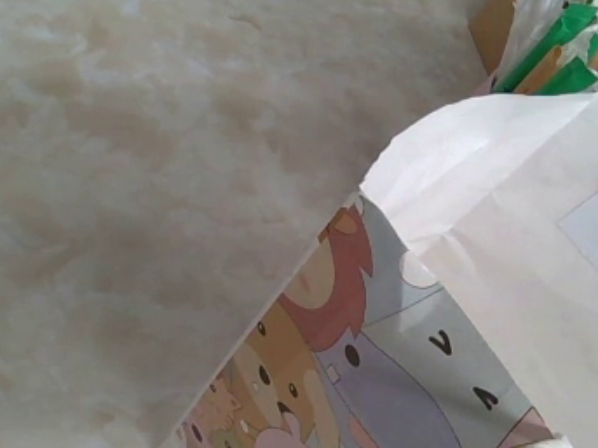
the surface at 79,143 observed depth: 45.7 centimeters
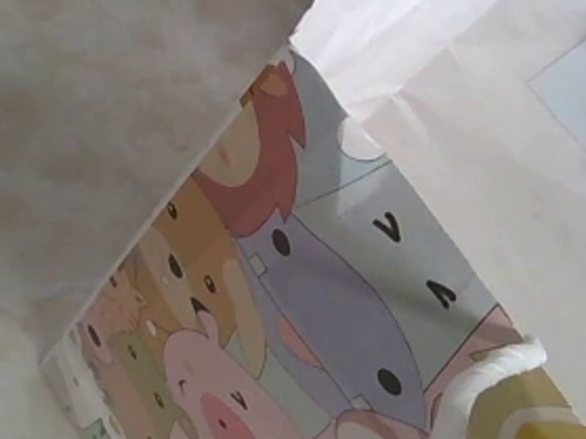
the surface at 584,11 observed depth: 23.6 centimeters
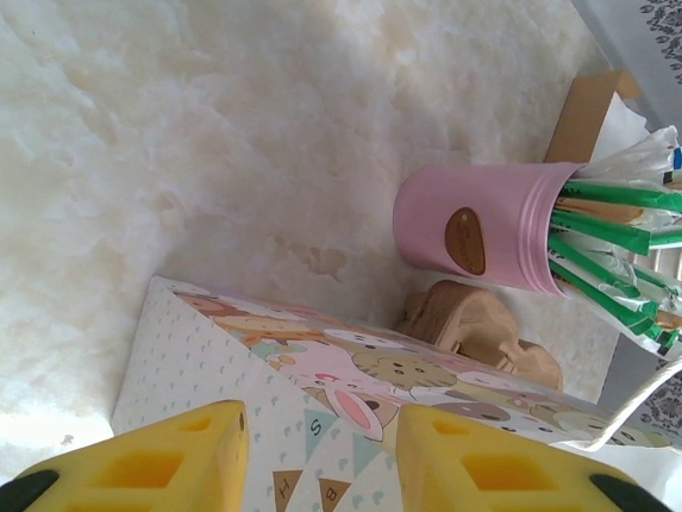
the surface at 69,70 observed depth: 27.9 centimeters
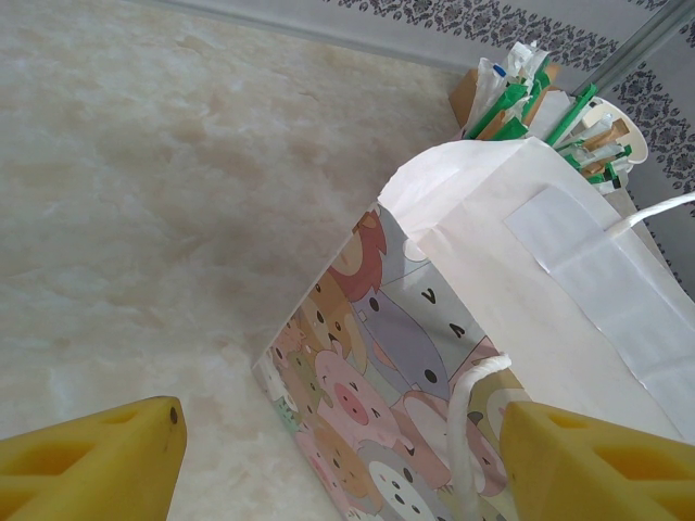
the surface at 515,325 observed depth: 27.0 centimeters
